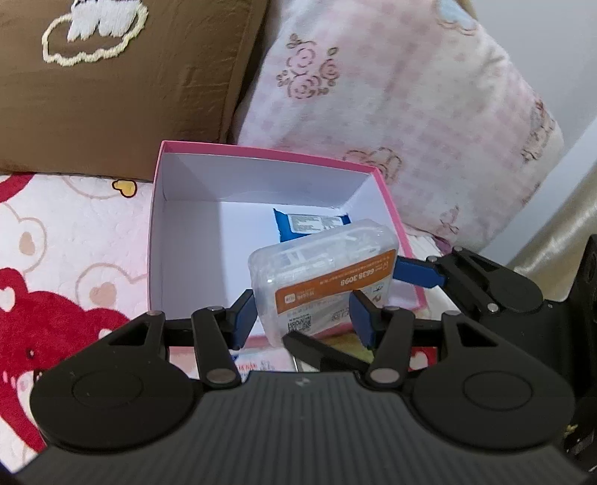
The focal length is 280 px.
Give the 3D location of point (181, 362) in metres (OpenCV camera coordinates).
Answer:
(-0.132, 0.135, 0.263)

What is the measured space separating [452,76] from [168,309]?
0.46m

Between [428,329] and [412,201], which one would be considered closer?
[428,329]

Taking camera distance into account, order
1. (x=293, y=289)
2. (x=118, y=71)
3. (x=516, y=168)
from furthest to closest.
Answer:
(x=516, y=168)
(x=118, y=71)
(x=293, y=289)

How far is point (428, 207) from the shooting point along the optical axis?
1.494 feet

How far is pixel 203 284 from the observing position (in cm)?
31.8

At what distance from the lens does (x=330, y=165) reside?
0.36 m

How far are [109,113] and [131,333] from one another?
0.982ft

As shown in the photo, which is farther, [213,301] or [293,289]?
[213,301]

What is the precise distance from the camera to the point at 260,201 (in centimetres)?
39.6

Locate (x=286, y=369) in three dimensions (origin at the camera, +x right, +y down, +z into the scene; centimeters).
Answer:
(-1.9, 15.0, 29.4)

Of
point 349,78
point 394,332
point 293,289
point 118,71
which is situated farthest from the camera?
point 349,78

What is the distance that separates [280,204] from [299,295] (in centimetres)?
28.5

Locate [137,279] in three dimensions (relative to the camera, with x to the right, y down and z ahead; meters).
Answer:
(-0.197, 0.049, 0.288)

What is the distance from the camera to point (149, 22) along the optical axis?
0.610 feet

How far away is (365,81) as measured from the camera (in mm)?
291

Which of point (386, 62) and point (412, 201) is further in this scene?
point (412, 201)

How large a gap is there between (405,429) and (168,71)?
0.34 meters

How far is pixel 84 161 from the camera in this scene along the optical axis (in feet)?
0.93

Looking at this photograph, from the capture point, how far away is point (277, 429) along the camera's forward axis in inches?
1.83

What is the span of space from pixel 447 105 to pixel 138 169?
1.415ft

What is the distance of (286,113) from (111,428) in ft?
1.11

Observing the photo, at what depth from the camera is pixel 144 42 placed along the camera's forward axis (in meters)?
0.20
